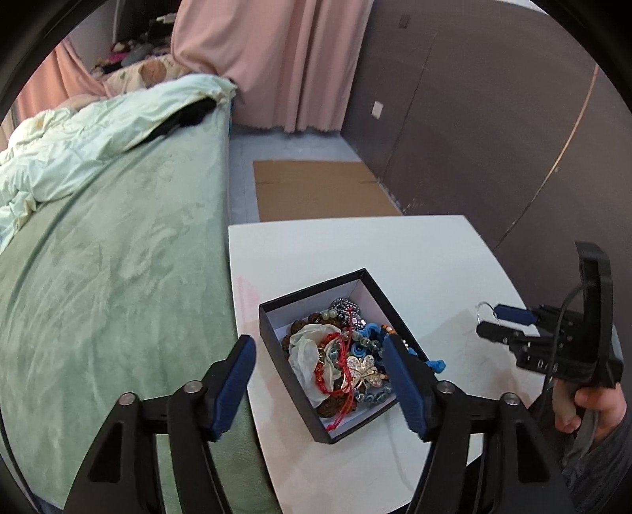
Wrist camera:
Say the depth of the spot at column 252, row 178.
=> 112.2 centimeters
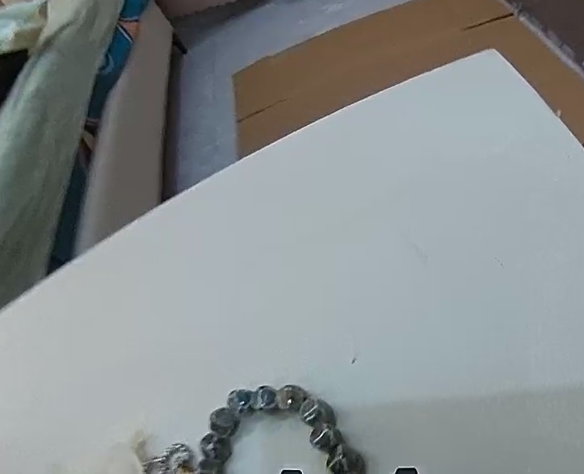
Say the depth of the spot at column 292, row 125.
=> 102.2 centimeters
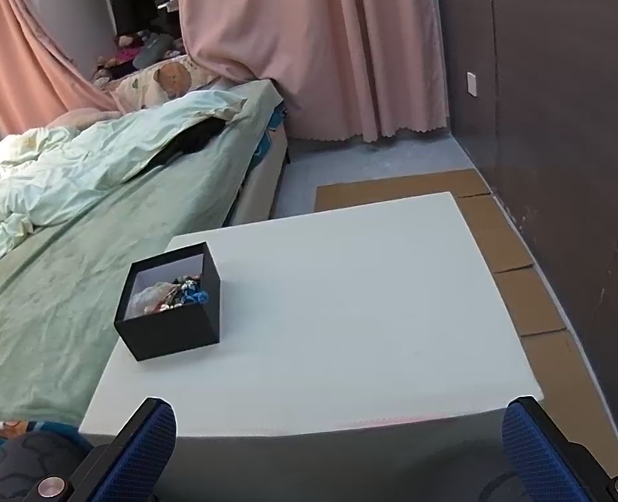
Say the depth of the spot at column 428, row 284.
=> 40.9 centimeters
